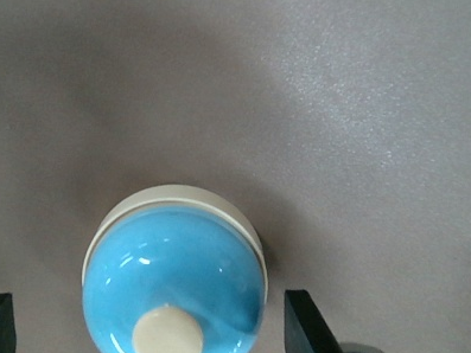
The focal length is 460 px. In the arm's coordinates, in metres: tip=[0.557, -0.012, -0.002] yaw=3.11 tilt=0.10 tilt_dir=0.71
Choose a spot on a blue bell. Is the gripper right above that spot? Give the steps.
Blue bell: at (174, 307)
Where the gripper would land: (149, 300)
Error right in the picture ≈ 0.011 m
Error up in the picture ≈ 0.018 m
Picture right, in the arm's axes = (cos(yaw), sin(yaw)) = (cos(3.11), sin(3.11)) = (-1.000, 0.032)
Picture up, in the arm's axes = (-sin(yaw), cos(yaw)) = (-0.032, -1.000)
Move = error right × picture right + error up × picture up = 0.011 × (-1.000, 0.032) + 0.018 × (-0.032, -1.000) = (-0.012, -0.018) m
New position = tip + move = (0.557, -0.012) + (-0.012, -0.018) = (0.545, -0.030) m
Length of the move = √((-0.012)² + (-0.018)²) = 0.022 m
Lined up (within 0.02 m)? 0.022 ≥ 0.02, so no
